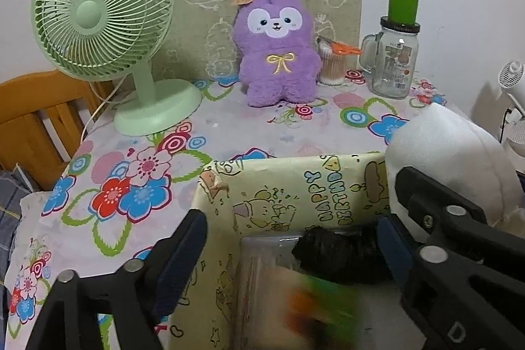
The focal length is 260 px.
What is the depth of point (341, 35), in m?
0.500
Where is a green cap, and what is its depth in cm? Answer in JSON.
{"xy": [402, 11], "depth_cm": 35.3}
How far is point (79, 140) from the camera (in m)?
0.509
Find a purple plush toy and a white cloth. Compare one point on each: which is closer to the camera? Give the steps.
Purple plush toy: at (280, 66), depth: about 38.8 cm
White cloth: at (439, 143), depth: about 10.3 cm
Comparison: 10.3 < 38.8
Closer: white cloth
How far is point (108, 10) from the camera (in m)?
0.212
